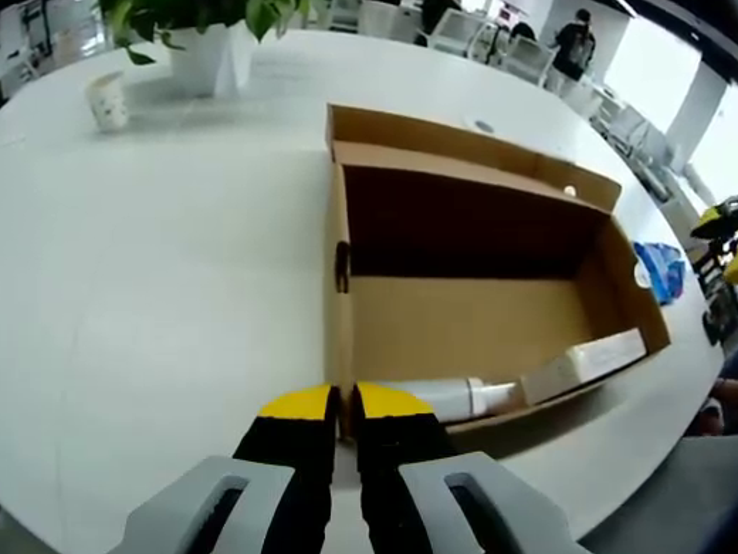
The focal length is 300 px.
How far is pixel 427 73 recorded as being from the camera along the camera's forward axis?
0.602 metres

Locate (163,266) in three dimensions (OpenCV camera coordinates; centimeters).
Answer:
(-17.3, -0.6, 21.3)

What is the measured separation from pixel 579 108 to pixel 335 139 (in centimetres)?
444.1

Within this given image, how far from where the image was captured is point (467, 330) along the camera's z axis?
0.751 ft

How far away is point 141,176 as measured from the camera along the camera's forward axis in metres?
0.259

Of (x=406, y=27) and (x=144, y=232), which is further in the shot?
(x=406, y=27)

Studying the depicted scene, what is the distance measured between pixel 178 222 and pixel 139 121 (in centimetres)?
26.3

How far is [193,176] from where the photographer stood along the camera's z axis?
0.273m

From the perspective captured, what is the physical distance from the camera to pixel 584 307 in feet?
0.889

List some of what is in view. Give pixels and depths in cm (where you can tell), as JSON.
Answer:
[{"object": "blue pack", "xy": [660, 269]}, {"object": "paper cup", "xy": [107, 101]}, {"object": "open cardboard shoe box", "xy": [478, 326], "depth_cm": 23.3}, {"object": "white carton", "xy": [585, 365], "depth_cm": 17.1}, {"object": "white table", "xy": [138, 283], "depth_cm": 19.8}, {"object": "white tube", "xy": [450, 399], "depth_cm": 18.3}]

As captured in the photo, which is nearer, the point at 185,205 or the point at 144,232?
the point at 144,232

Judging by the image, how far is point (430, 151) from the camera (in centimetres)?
32.8

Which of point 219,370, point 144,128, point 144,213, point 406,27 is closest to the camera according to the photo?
point 219,370

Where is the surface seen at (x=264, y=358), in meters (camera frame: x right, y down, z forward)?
(-0.071, 0.058, 0.196)

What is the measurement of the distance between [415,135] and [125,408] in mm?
379

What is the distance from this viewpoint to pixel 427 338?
0.719 ft

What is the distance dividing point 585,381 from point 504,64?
3.424 meters

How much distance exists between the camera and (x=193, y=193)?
26.1cm
